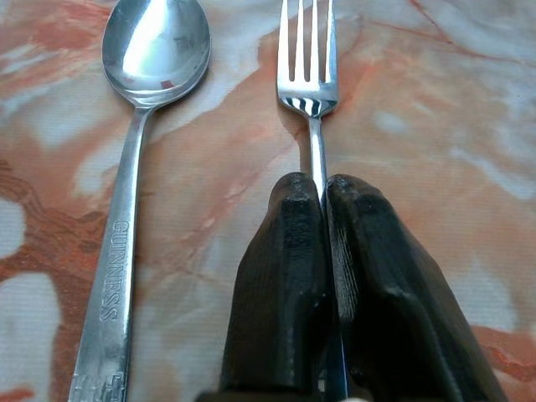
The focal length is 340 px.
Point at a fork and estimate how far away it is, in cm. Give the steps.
Position in the image: (313, 98)
Opposite edges: (286, 105), (335, 105)
Span in the image = 335 − 286 = 49 px
Physical span ≈ 1.9 cm
Distance from the camera = focal length × physical span / span in the image = 340 × 1.9 / 49 = 13.2 cm
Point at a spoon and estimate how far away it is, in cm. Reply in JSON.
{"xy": [157, 39], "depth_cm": 12.8}
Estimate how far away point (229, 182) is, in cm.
11.2
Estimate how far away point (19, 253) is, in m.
0.097
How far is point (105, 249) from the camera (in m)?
0.093
